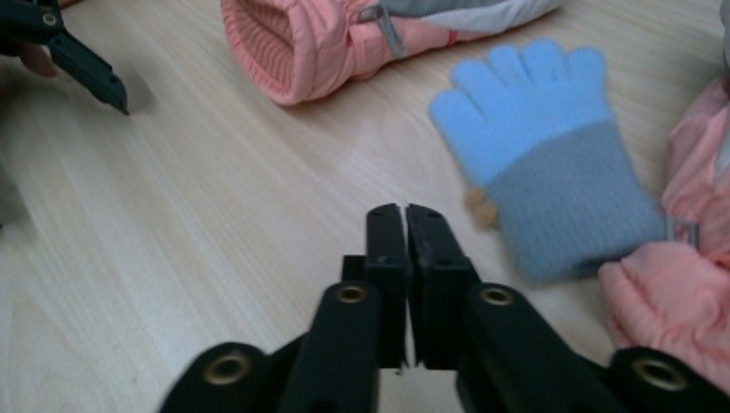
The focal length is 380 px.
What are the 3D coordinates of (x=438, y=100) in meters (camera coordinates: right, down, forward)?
(0.038, -0.054, 0.193)

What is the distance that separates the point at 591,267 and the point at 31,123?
0.29 meters

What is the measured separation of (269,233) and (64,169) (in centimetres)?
12.2

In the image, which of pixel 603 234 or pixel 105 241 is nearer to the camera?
pixel 603 234

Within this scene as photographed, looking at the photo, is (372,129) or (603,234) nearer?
(603,234)

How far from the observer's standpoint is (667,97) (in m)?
0.19

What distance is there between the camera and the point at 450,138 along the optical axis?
18.0 cm

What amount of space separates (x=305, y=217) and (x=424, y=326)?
102mm

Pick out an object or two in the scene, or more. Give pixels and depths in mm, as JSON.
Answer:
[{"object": "blue glove", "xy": [551, 155], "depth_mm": 160}]

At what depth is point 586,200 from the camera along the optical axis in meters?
0.14

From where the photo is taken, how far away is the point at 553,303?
5.56 inches

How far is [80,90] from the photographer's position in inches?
8.85

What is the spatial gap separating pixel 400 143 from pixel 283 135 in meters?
0.06

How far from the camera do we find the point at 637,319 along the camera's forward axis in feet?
0.36

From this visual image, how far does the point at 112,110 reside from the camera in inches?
8.39

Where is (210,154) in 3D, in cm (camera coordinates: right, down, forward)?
(-7.8, -2.6, 18.9)

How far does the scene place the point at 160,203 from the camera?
0.18 meters

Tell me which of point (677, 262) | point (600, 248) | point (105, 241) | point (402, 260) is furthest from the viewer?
point (105, 241)
